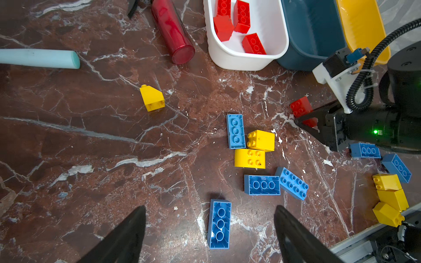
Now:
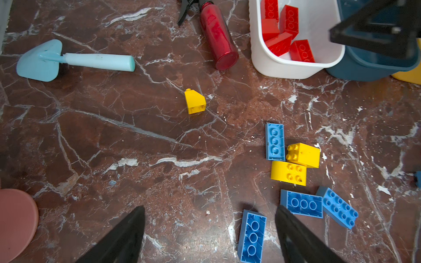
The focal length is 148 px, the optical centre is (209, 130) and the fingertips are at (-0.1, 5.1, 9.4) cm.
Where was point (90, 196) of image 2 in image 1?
[34, 215]
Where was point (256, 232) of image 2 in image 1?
[223, 218]
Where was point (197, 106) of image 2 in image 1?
[155, 102]
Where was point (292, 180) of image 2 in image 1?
[253, 165]
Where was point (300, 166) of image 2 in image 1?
[259, 151]
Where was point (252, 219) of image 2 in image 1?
[219, 206]
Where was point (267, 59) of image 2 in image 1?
[222, 53]
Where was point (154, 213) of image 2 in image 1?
[117, 219]
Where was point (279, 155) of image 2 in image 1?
[240, 144]
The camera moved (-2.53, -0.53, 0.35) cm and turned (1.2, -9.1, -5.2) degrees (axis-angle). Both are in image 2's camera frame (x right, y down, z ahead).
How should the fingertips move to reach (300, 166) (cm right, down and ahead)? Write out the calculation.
In image 1: (259, 151)
Lens distortion: small
Without the rotation = (259, 151) rotated by (-1.2, 9.1, 5.2) degrees = (285, 162)
Shift in x = 285 - 300 = -15 px
Pixels from centre = 285 - 209 = 76 px
Depth = (focal length * move right - pixels from centre * move ahead) / shift = (148 * (-2.53) - 76 * 0.35) / (-15) = (-374.44 - 26.6) / (-15) = -401.04 / (-15) = 26.7 cm
Right of the camera ≈ 16.5 cm
Down from the camera ≈ 6.1 cm
Offset = (right, down, depth) - fingertips = (16.5, 6.1, 26.7) - (-0.1, 5.1, 9.4) = (16.6, 1.0, 17.3) cm
Would the fingertips close on that exact spot? no
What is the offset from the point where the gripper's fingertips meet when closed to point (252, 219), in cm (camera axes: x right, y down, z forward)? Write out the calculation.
In image 1: (219, 206)
Lens distortion: small
Without the rotation = (219, 206) rotated by (-1.2, 9.1, 5.2) degrees = (236, 213)
Shift in x = 236 - 252 = -16 px
Pixels from centre = 236 - 209 = 27 px
Depth = (focal length * move right - pixels from centre * move ahead) / shift = (148 * (-2.53) - 27 * 0.35) / (-16) = (-374.44 - 9.45) / (-16) = -383.89 / (-16) = 24.0 cm
Right of the camera ≈ 6.9 cm
Down from the camera ≈ 13.5 cm
Offset = (right, down, depth) - fingertips = (6.9, 13.5, 24.0) - (-0.1, 5.1, 9.4) = (7.0, 8.4, 14.6) cm
Would the fingertips close on that exact spot? no
